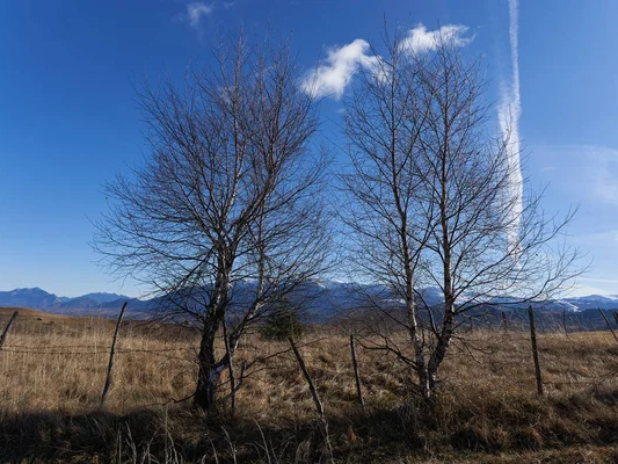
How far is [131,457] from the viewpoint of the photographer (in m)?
5.70

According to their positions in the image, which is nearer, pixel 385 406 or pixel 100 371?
pixel 385 406

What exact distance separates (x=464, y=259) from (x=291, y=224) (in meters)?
3.28

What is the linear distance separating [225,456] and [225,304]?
2.40 m

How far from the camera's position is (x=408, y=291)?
6866 mm

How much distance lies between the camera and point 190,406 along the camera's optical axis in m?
7.06

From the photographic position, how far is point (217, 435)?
6.23 meters

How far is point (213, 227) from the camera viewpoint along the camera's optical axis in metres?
7.00

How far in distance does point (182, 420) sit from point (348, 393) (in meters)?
4.27

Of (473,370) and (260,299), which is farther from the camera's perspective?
(473,370)

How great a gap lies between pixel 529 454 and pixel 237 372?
6.97 meters

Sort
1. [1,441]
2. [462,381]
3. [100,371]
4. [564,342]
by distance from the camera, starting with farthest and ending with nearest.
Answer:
[564,342], [100,371], [462,381], [1,441]

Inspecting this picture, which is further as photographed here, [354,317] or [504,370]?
[504,370]

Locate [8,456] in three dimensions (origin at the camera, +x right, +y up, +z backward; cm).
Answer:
(-463, -347, -595)

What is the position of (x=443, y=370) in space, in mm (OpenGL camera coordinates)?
(3848, -3963, -10751)

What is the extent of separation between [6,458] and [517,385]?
390 inches

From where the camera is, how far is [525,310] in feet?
21.8

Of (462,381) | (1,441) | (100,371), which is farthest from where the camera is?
(100,371)

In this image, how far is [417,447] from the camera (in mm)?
5852

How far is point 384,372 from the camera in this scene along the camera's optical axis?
10715 millimetres

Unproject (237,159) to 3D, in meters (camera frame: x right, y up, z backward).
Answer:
(-1.41, 1.42, -7.48)

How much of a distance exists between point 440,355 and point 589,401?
296 centimetres

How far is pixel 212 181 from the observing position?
23.8ft
